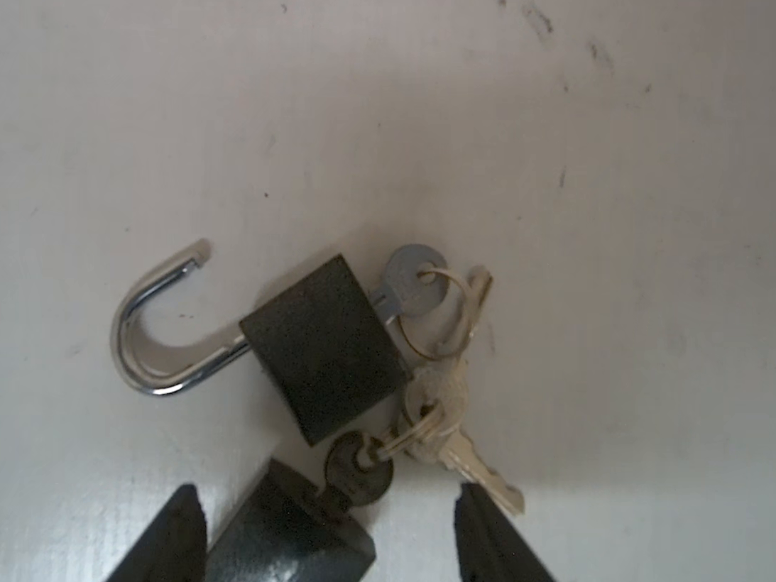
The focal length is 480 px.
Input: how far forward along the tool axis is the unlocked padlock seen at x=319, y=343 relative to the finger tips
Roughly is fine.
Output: Approx. 24 millimetres.
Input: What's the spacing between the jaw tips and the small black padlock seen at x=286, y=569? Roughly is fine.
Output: Approx. 26 millimetres.
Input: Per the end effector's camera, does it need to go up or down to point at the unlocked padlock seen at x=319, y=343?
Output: Up.
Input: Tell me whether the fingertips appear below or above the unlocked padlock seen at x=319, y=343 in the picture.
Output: Below.
